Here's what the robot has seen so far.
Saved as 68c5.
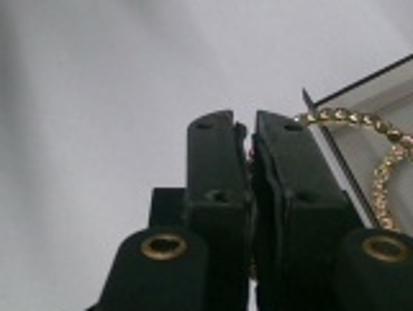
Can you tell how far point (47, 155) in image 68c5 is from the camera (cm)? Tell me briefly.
23.7 centimetres or so.
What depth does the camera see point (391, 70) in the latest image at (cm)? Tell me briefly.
Approximately 20.5 centimetres.
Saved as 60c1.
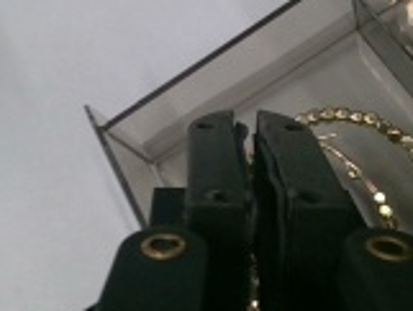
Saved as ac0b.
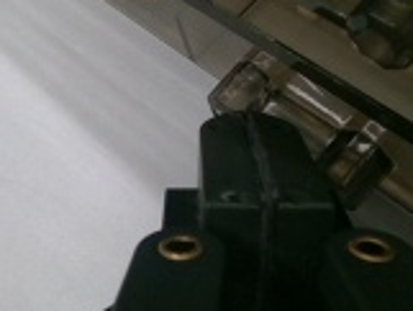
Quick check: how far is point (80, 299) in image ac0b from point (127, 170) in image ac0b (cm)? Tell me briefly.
That's roughly 3.0 centimetres.
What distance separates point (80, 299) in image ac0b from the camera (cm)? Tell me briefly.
Roughly 11.9 centimetres from the viewpoint.
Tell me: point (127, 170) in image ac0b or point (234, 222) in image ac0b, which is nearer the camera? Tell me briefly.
The nearer one is point (234, 222) in image ac0b.
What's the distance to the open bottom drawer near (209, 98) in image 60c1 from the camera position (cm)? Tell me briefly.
15.2 centimetres from the camera.
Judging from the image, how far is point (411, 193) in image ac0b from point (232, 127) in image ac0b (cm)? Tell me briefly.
Around 2.9 centimetres, point to point.
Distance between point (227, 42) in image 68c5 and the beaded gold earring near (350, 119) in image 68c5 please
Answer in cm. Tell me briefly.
Somewhere around 6.2 centimetres.
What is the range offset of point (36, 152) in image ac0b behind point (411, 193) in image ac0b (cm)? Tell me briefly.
Estimated 5.3 centimetres.
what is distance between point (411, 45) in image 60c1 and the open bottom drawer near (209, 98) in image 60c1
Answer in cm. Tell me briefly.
Looks like 5.4 centimetres.
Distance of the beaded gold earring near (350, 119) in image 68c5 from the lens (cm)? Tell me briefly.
Roughly 20.2 centimetres from the viewpoint.
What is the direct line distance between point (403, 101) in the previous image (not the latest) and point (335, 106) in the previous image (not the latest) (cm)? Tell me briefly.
I'd say 1.6 centimetres.
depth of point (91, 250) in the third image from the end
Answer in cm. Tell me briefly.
Around 21.6 centimetres.
